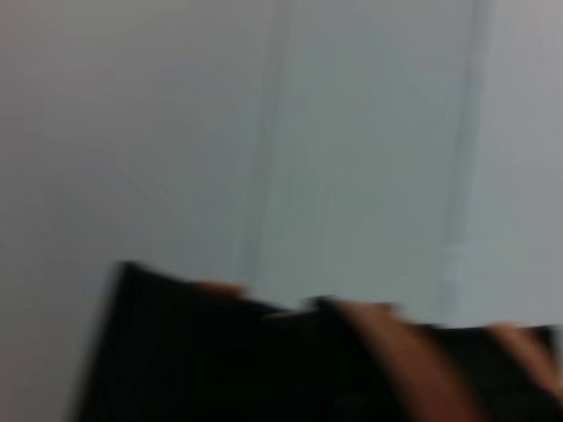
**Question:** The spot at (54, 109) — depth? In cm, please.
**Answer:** Estimated at 57.5 centimeters.

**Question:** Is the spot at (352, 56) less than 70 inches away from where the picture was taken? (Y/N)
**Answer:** Y

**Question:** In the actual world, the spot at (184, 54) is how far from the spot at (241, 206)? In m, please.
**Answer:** I'd say 0.163 meters.

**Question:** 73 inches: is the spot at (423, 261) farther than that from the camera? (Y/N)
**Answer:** N

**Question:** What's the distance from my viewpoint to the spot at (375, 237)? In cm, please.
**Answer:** Looks like 82.8 centimeters.

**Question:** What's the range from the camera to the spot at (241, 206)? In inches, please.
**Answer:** Depth: 28.3 inches.

